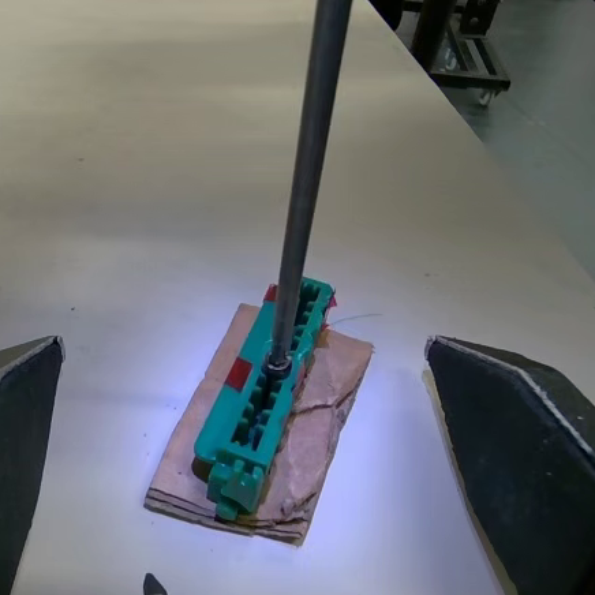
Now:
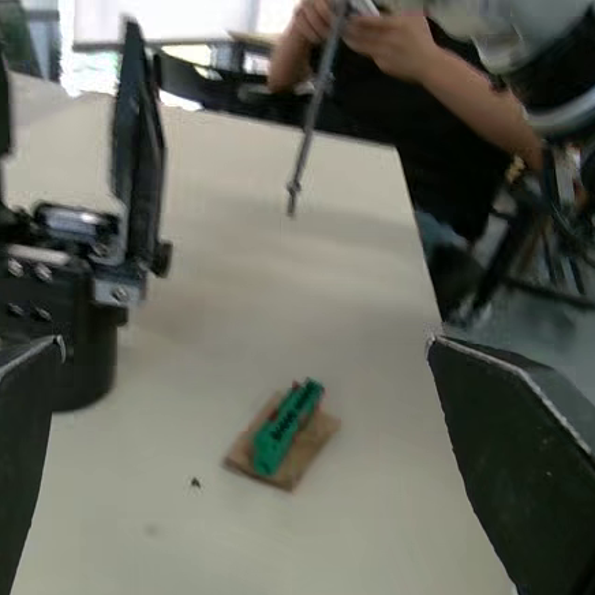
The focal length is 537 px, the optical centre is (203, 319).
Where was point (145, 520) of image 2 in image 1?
out of view
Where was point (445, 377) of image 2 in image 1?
on the gripper
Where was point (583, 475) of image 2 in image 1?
on the gripper
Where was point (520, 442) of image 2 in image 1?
on the gripper
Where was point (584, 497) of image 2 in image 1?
on the gripper
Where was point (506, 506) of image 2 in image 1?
on the gripper
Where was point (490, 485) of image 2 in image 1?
on the gripper
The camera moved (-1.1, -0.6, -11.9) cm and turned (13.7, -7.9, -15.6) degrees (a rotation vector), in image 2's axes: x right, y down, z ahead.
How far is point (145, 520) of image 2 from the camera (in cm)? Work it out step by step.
Same point in image 1: out of view, so can't triangulate
Depth ≈ 18.2 cm
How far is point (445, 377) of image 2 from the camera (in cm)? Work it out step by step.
Same point in image 1: it moves with the camera, so can't triangulate
Depth ≈ 9.7 cm
